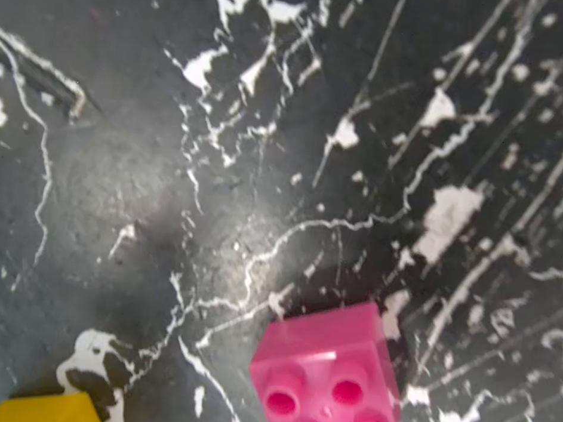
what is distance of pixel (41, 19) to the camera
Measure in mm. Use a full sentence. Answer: As far as I can tell, pixel (41, 19) is 107 mm from the camera.
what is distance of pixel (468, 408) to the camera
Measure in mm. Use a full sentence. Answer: As far as I can tell, pixel (468, 408) is 106 mm from the camera.
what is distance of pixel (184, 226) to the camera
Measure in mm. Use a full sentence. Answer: As far as I can tell, pixel (184, 226) is 113 mm from the camera.
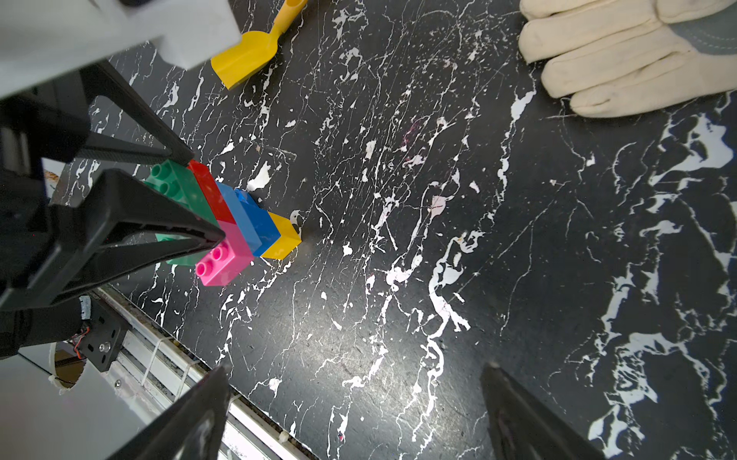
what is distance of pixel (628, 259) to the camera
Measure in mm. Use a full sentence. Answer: As far as I can tell, pixel (628, 259) is 193 mm from the camera.
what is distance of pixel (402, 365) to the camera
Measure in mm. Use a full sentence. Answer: As far as I can tell, pixel (402, 365) is 237 mm from the camera.
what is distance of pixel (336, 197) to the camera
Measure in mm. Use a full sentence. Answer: As far as I can tell, pixel (336, 197) is 286 mm from the camera.
